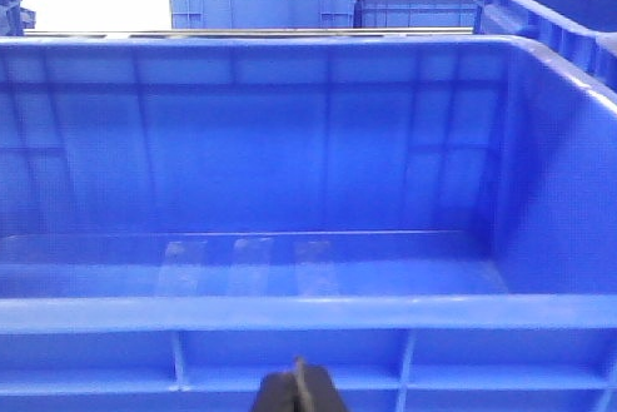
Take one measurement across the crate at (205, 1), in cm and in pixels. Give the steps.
True size: about 34.5 cm
Opposite edges: (170, 1), (354, 1)
Size in pixels = 354 - 170 = 184 px
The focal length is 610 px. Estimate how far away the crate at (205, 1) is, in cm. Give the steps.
Distance from the camera = focal length * true size / size in pixels = 610 * 34.5 / 184 = 114.4 cm
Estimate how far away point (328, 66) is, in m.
0.420
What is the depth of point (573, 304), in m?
0.170
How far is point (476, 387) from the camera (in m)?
0.181
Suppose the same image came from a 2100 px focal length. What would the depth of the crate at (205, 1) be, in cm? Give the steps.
Distance from the camera = focal length * true size / size in pixels = 2100 * 34.5 / 184 = 393.8 cm
